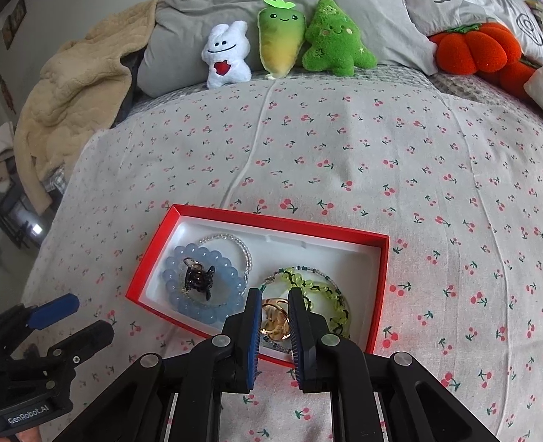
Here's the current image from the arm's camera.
the depth at the spot at pixel (248,130)?
Options: 68.5 centimeters | 145.8 centimeters | 32.2 centimeters
32.2 centimeters
Report the depth value at the spot at pixel (426,258).
Options: 17.0 centimeters | 11.5 centimeters | 25.1 centimeters
17.0 centimeters
From where this photo was taken, how far away is the spot at pixel (199,192)?
Options: 27.7 centimeters | 13.7 centimeters | 55.9 centimeters | 6.8 centimeters
27.7 centimeters
Which one's nearer, the spot at pixel (444,354) or the spot at pixel (456,257)?
Options: the spot at pixel (456,257) | the spot at pixel (444,354)
the spot at pixel (444,354)
how far away is the spot at pixel (199,192) from the spot at pixel (447,386)
Options: 124.7 centimeters | 31.6 centimeters | 15.9 centimeters | 62.8 centimeters
31.6 centimeters
